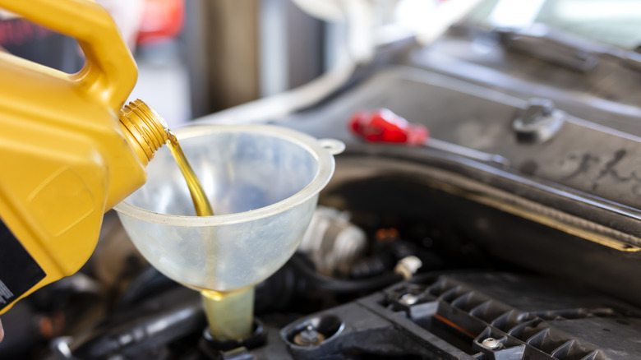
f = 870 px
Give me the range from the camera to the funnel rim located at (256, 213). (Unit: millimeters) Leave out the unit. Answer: 550
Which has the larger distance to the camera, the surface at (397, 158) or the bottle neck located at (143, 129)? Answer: surface at (397, 158)
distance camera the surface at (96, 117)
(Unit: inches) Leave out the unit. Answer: 20.8
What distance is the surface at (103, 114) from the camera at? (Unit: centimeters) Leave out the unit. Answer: 53.3
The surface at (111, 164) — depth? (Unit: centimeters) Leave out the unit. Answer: 53.2
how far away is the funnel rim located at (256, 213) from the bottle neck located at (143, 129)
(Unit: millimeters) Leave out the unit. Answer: 91
